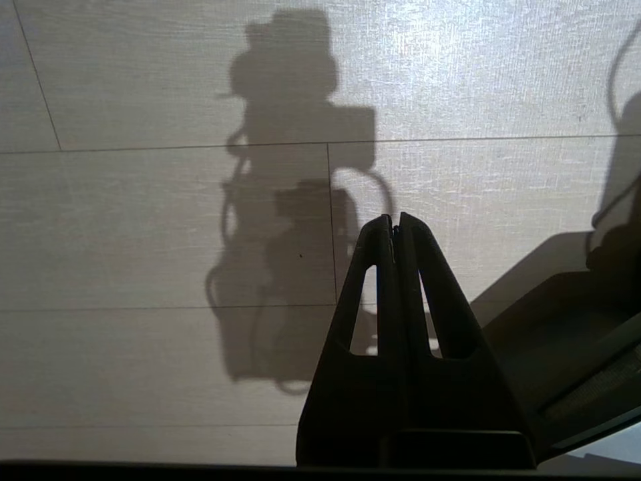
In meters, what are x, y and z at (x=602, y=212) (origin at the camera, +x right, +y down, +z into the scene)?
(0.308, -0.031, 0.448)

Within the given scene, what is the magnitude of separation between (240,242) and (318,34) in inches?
9.15

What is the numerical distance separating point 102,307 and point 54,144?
0.651ft

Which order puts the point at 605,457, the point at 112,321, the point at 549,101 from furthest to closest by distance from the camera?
the point at 112,321 → the point at 549,101 → the point at 605,457

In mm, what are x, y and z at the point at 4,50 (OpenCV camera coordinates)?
(-301, -182, 441)

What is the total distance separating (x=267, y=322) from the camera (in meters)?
0.541

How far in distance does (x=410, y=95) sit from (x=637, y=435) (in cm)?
33.4

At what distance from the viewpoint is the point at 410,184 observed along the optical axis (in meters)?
0.456

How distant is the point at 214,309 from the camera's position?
21.27 inches

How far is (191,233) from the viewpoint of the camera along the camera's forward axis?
501 mm

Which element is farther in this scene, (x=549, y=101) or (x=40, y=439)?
(x=40, y=439)

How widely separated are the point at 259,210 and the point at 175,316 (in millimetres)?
182

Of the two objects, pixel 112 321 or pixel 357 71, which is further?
pixel 112 321

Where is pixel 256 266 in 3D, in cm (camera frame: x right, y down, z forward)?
(-7.2, 2.9, 51.0)

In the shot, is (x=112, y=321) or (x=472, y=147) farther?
(x=112, y=321)

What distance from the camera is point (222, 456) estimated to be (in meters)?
0.637

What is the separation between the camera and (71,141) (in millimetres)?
471

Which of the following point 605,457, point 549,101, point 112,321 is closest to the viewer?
point 605,457

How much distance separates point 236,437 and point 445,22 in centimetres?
58.1

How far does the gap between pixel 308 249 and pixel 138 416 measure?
357 millimetres

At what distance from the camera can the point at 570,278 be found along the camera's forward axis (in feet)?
1.583

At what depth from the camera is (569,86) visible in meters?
0.401

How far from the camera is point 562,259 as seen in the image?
474 millimetres
